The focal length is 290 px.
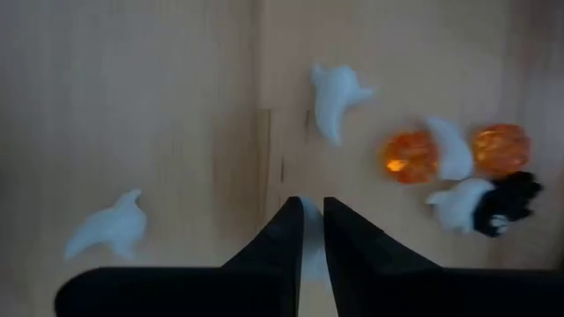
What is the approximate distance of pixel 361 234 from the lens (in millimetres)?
75

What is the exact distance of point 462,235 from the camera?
133mm

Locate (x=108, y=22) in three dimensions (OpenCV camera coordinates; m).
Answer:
(-0.065, -0.051, 0.107)

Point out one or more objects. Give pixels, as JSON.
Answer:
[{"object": "white ghost", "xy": [307, 231]}]

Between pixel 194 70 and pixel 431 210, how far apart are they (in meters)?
0.119

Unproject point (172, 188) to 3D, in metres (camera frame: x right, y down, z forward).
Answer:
(-0.044, 0.012, 0.115)

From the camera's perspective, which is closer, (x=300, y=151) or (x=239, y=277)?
(x=239, y=277)

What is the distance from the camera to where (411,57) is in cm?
12.5

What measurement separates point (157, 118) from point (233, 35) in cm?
4.4

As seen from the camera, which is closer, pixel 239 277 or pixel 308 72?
pixel 239 277

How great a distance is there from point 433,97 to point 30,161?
16.5 cm

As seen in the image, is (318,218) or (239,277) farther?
(318,218)

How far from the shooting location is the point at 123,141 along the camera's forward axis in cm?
11.1

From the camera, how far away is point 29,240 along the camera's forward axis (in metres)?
0.110

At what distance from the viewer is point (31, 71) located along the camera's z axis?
10.5 centimetres

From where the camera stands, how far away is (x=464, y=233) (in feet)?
0.437

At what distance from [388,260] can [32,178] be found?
4.99 inches

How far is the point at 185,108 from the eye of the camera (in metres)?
0.114
